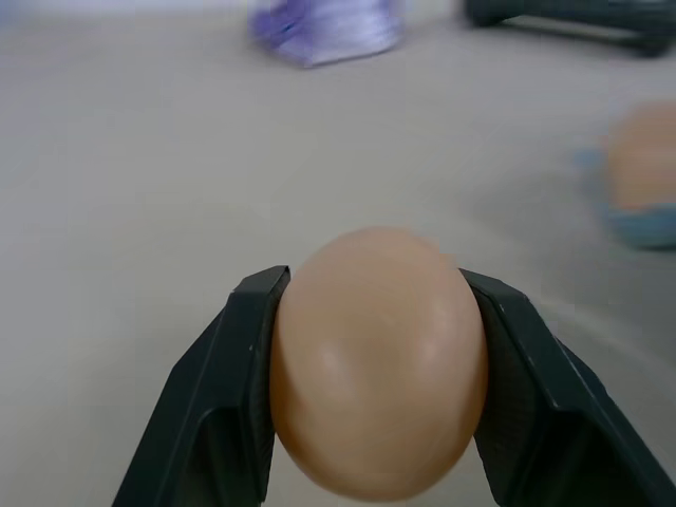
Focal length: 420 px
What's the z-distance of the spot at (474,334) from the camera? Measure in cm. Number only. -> 7.2
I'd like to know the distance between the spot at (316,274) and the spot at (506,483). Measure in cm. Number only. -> 4.7
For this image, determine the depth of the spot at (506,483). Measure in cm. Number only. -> 6.6
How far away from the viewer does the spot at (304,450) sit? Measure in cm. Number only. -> 6.8
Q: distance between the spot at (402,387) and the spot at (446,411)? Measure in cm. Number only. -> 0.8
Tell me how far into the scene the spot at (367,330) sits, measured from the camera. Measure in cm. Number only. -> 6.7
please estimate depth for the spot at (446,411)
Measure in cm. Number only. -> 6.5
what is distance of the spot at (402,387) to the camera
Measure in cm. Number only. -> 6.3
